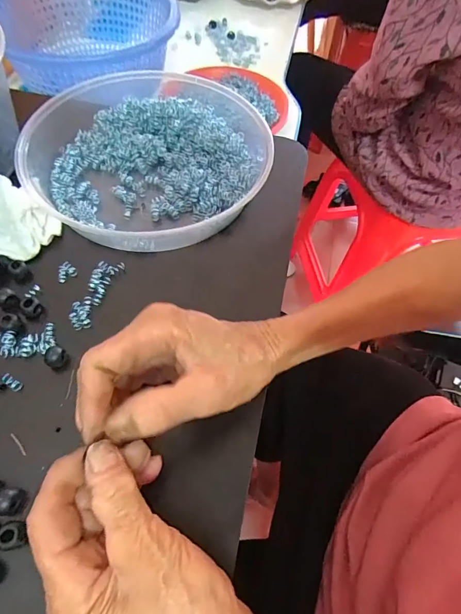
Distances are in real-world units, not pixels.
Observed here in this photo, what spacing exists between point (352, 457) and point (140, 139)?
1.698 ft

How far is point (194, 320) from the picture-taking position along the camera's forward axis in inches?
9.09

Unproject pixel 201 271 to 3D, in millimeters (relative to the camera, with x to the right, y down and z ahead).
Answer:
(-26, -31, 342)

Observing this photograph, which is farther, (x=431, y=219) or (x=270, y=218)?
(x=431, y=219)

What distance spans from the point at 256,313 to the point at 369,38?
1384 millimetres

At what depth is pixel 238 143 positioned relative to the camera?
0.41 meters

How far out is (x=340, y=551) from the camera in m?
0.35

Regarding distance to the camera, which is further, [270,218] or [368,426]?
[368,426]

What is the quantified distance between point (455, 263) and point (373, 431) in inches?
14.82

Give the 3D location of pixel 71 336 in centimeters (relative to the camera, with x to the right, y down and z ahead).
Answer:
(-12.3, 2.3, 30.1)

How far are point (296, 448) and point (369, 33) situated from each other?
1361 millimetres

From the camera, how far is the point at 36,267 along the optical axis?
333 millimetres

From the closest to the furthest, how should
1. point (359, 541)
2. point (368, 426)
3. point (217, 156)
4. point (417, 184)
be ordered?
point (359, 541) < point (217, 156) < point (368, 426) < point (417, 184)

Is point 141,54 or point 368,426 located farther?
point 368,426

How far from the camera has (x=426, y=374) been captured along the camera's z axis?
2.368 ft

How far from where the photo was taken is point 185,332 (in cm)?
21.8

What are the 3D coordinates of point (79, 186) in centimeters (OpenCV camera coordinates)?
(-14.4, -11.5, 37.1)

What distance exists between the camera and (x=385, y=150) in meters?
0.68

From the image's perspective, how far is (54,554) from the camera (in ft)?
0.57

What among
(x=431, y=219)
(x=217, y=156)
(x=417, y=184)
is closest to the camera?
(x=217, y=156)

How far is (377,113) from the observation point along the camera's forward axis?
25.01 inches

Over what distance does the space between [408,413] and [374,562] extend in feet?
0.49

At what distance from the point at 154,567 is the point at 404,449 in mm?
282
